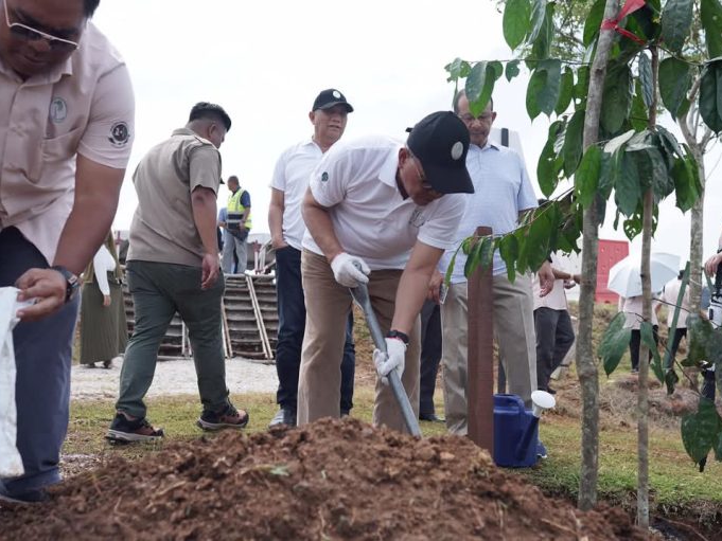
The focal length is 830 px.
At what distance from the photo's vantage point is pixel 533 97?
263cm

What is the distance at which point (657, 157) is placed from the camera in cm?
240

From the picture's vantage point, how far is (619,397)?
880 centimetres

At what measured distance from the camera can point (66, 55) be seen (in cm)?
236

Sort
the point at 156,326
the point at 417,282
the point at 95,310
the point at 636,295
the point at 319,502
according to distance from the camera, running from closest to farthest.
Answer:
the point at 319,502, the point at 417,282, the point at 156,326, the point at 95,310, the point at 636,295

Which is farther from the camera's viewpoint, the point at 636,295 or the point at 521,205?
the point at 636,295

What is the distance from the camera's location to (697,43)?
37.6 ft

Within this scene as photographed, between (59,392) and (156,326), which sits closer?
(59,392)

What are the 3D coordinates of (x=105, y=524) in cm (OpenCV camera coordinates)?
(-64, 63, 208)

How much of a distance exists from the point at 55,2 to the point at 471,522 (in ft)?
5.61

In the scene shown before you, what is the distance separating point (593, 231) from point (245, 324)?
9.91 meters

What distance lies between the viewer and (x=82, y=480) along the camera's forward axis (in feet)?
8.22

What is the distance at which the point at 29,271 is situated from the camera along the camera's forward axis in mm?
2411

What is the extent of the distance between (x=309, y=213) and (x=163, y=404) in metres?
3.28

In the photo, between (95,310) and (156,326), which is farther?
(95,310)

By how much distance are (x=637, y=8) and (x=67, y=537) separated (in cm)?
218

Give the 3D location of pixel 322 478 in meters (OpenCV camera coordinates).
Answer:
(-0.10, 0.52, 2.09)

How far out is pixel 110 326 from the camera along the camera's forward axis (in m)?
8.30

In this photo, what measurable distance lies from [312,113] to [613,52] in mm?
3138

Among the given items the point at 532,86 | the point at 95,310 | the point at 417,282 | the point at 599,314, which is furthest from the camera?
the point at 599,314

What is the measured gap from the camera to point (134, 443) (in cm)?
449

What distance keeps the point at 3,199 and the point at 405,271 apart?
1697 mm

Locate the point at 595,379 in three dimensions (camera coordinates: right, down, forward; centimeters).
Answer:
(75, 35, 266)
